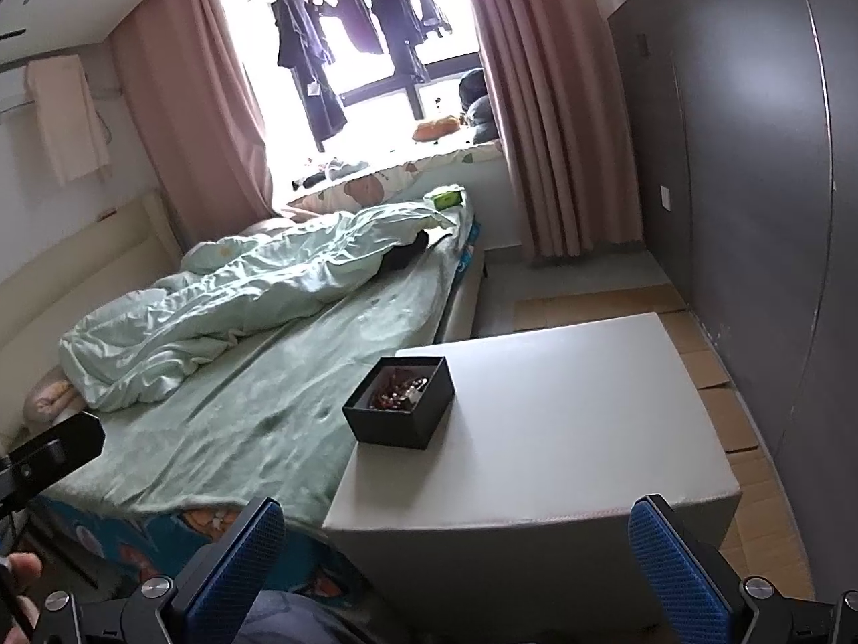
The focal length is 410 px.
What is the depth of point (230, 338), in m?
1.005
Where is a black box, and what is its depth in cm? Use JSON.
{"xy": [413, 427], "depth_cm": 48.0}
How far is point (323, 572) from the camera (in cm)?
49.8
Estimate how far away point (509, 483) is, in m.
0.421
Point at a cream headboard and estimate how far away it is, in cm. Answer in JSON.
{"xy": [123, 254], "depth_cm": 181.1}
